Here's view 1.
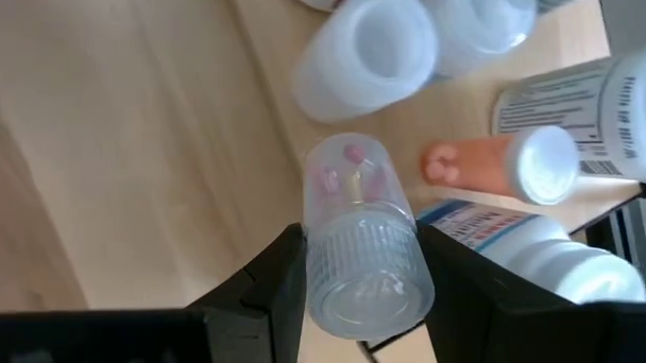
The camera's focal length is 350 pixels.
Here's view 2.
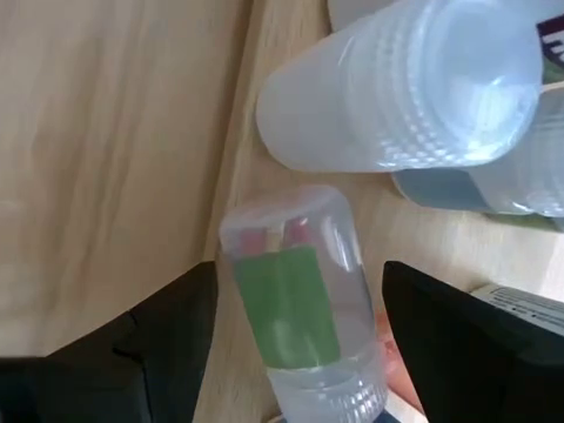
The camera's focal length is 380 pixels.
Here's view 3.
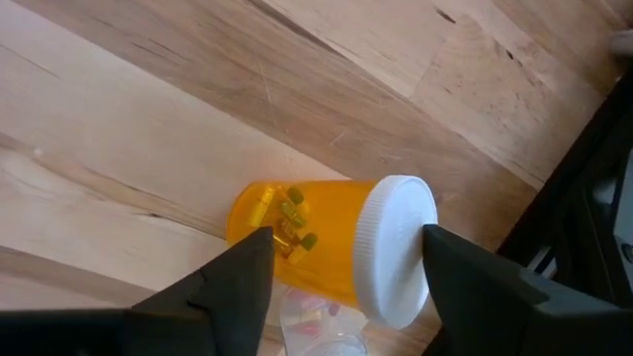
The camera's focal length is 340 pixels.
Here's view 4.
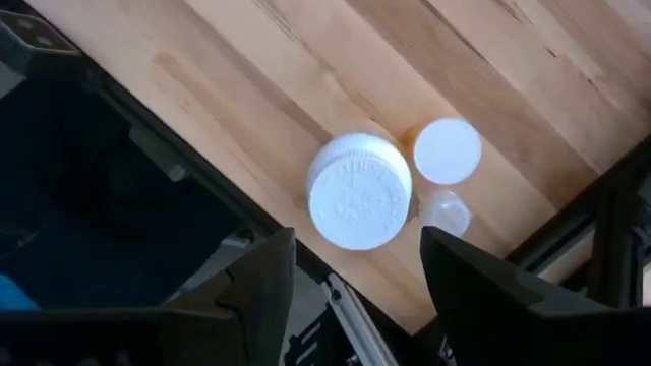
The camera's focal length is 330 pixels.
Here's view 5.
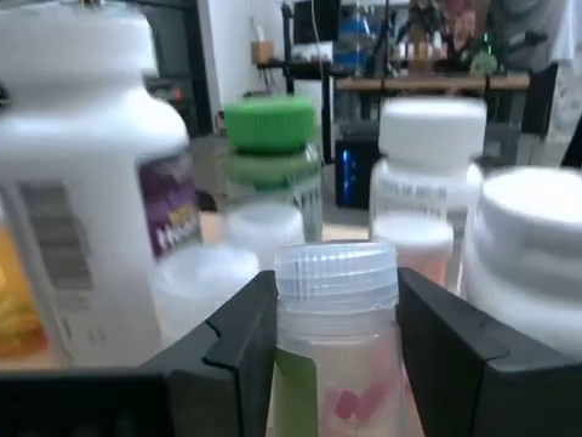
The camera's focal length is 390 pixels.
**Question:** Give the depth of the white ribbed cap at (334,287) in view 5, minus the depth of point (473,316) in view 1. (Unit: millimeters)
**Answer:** 28 mm

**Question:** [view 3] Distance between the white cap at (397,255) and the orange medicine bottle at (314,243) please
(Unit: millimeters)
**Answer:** 25 mm

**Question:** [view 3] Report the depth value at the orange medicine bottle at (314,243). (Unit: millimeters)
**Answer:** 103 mm

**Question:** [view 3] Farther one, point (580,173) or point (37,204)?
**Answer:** point (580,173)

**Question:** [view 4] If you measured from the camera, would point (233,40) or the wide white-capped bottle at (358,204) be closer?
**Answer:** the wide white-capped bottle at (358,204)

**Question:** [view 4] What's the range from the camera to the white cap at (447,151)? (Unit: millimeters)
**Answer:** 222 mm

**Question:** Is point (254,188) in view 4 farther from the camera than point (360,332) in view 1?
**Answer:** yes

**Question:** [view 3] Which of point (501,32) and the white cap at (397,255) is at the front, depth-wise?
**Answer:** the white cap at (397,255)

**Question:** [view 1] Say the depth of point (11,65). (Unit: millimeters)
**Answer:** 153 mm

